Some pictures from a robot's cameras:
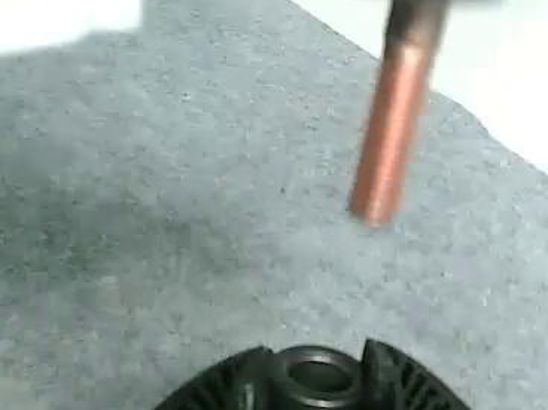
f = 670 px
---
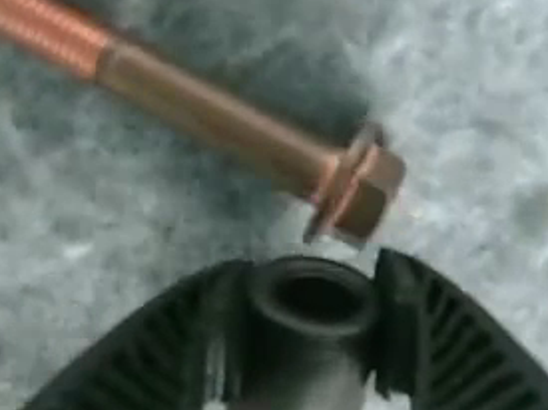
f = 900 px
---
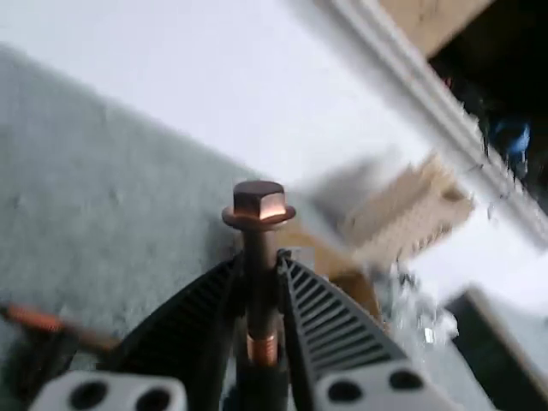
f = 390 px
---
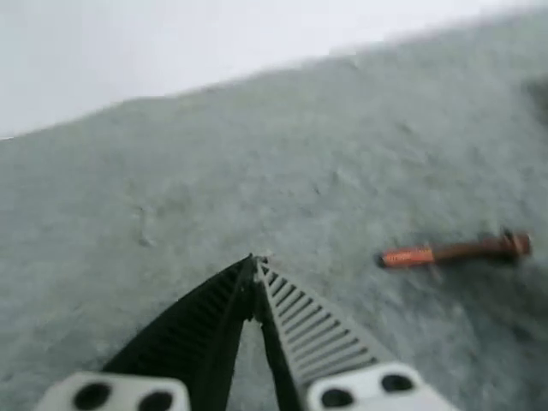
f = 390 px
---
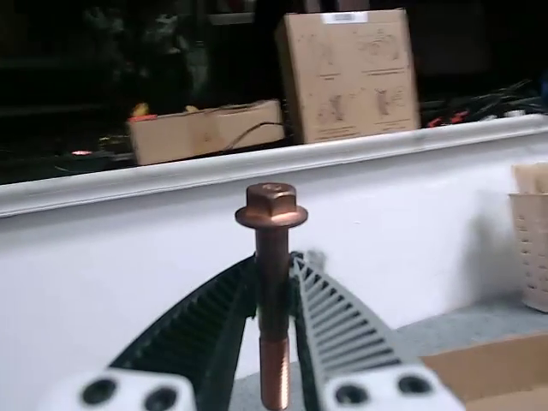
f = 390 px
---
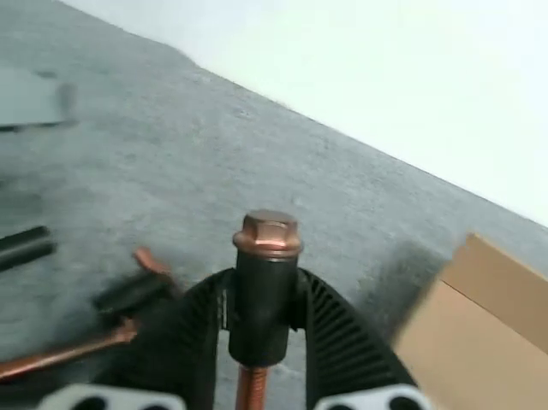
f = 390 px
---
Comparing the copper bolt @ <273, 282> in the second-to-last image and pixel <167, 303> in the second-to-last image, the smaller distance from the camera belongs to the copper bolt @ <273, 282> in the second-to-last image.
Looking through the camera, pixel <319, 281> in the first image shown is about 12.6 inches away.
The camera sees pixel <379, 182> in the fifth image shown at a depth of 22.2 inches.
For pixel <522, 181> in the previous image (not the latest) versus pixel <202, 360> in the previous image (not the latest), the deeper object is pixel <522, 181> in the previous image (not the latest).
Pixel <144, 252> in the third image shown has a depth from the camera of 11.4 inches.
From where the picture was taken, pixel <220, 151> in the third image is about 20.4 inches away.
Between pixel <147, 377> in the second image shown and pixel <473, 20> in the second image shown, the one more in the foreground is pixel <147, 377> in the second image shown.
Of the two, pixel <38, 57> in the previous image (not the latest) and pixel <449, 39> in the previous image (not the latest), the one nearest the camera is pixel <38, 57> in the previous image (not the latest).
